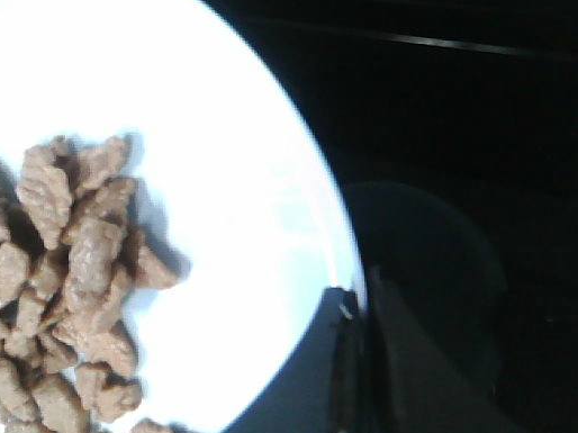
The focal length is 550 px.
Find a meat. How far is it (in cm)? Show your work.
Pixel: (42, 189)
Edges: (39, 145), (49, 249)
Span in the image = sqrt((49 - 39)^2 + (249 - 145)^2) = 104 px
Real span: about 3.2 cm
Depth = focal length * real span / span in the image = 550 * 3.2 / 104 = 16.9 cm
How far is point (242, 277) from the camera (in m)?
0.15
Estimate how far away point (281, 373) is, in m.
0.08
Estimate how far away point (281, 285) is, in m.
0.15
